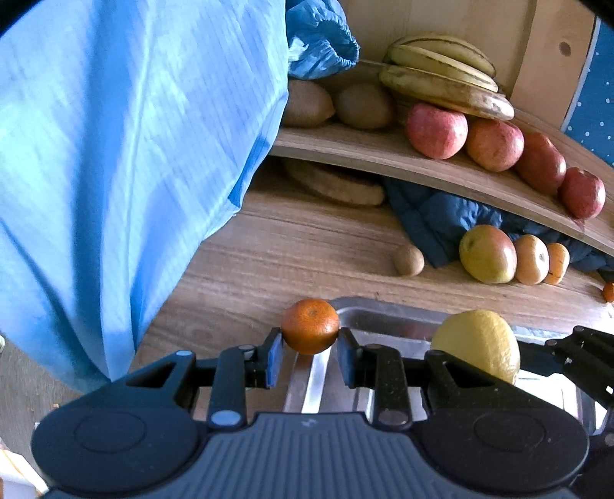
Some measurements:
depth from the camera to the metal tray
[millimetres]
198 millimetres.
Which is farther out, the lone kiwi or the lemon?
The lone kiwi.
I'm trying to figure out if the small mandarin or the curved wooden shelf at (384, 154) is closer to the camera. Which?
The small mandarin.
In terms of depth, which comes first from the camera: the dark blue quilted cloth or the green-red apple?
The green-red apple.
